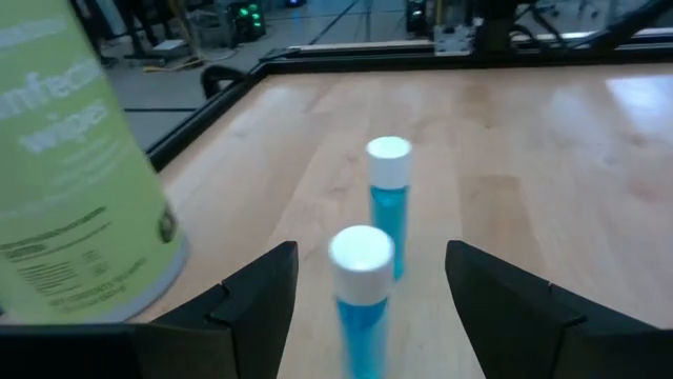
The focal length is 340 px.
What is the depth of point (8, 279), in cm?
17.4
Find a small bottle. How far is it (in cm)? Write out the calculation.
Position in the image: (361, 246)
Edge pixels: (337, 302), (387, 302)
Apparent span = 387 − 337 = 50 px
True span ≈ 1.9 cm
Distance = focal length × true span / apparent span = 340 × 1.9 / 50 = 12.9 cm
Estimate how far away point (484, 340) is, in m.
0.083
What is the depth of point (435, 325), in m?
0.191
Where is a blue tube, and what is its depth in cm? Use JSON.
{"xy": [389, 199], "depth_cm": 18.3}
